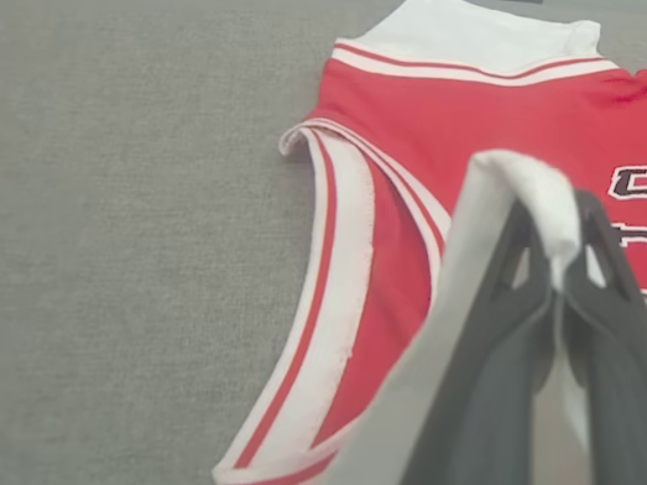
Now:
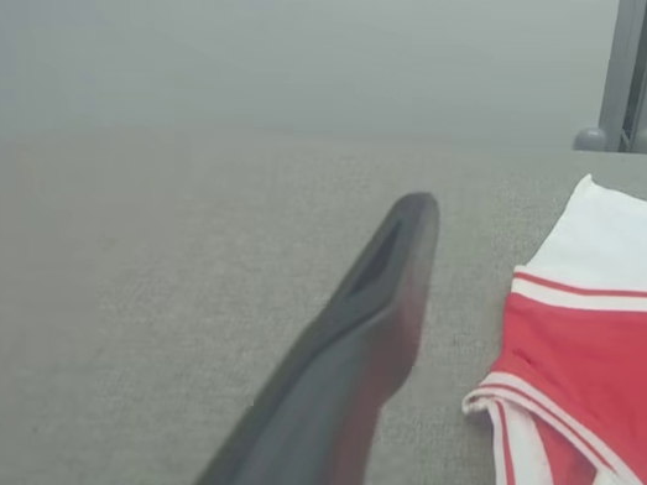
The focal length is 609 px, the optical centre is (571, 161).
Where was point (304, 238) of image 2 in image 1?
[107, 94]
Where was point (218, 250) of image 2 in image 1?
out of view
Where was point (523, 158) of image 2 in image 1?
[379, 3]
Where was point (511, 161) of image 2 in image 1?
[364, 6]
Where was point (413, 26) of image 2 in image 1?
out of view
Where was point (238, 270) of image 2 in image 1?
[21, 133]
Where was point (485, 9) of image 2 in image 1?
out of view
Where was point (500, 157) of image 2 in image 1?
[351, 1]
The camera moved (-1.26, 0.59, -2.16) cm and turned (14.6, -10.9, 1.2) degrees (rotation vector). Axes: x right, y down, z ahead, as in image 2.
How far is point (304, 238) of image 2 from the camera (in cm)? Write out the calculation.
In image 1: (107, 94)
Lens distortion: too large to triangulate
Estimated depth ≈ 32.6 cm
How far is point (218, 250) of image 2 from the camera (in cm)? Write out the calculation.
In image 1: out of view, so can't triangulate
Estimated depth ≈ 31.1 cm
